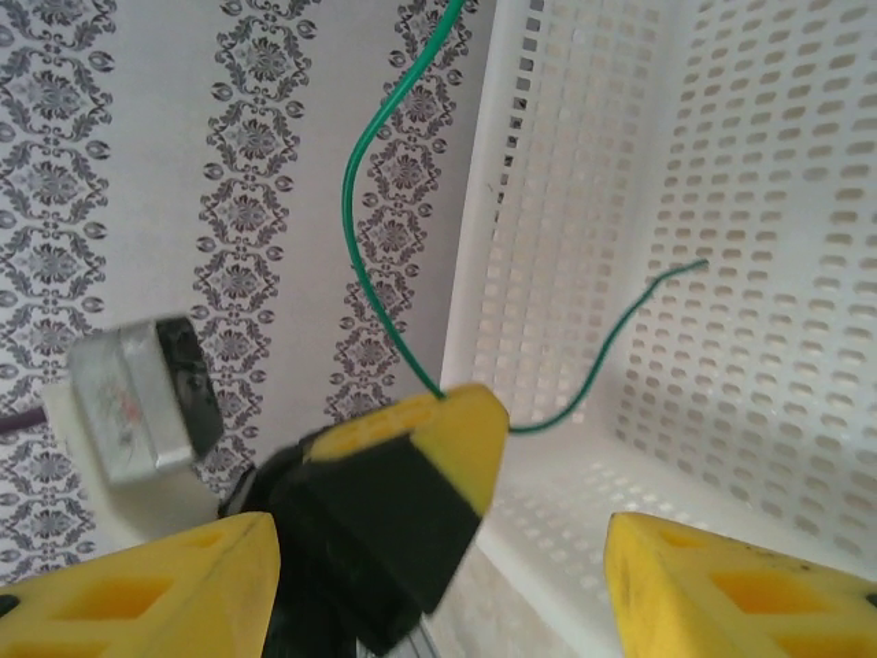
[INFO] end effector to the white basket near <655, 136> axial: 0.269 m.
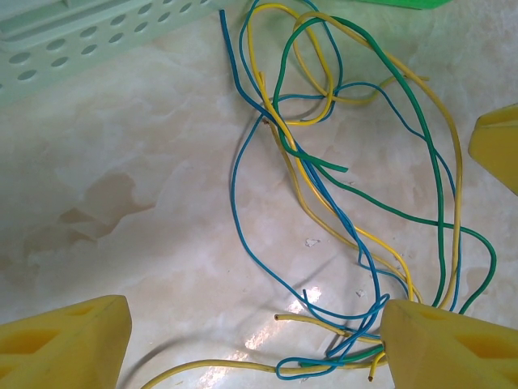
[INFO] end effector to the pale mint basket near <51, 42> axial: 0.073 m.
